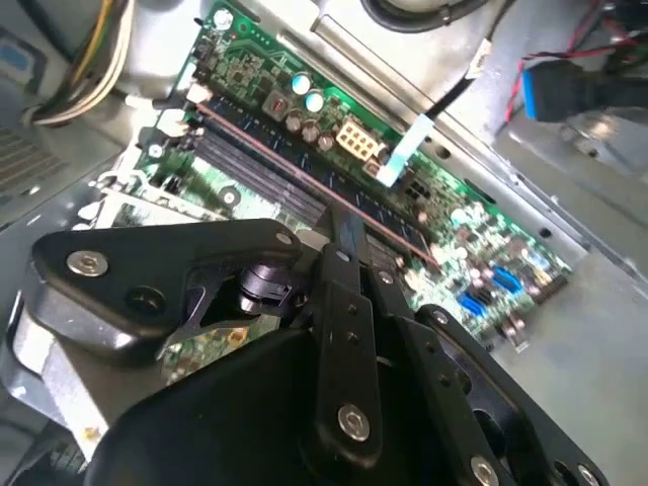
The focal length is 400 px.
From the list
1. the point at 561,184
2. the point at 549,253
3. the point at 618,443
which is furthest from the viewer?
the point at 549,253

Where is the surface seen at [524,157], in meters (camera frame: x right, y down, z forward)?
(0.092, -0.039, 0.182)

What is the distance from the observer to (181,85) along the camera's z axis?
0.17m

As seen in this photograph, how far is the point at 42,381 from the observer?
71 mm

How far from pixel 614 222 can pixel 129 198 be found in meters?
0.20

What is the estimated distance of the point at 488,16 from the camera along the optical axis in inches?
7.17

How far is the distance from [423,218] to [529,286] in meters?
0.09

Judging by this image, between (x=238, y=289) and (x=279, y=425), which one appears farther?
(x=238, y=289)

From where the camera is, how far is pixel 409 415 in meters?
0.08

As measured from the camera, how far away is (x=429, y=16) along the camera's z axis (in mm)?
180

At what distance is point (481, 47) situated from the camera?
0.17 meters

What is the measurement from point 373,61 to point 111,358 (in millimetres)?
180

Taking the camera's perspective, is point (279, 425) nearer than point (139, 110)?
Yes

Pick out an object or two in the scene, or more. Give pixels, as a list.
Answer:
- ram (262,152)

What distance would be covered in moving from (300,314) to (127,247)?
4.5 centimetres

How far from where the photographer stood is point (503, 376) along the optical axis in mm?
102

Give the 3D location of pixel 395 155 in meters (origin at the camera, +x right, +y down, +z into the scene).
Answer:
(0.034, -0.041, 0.187)

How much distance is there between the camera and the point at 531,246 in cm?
23.2
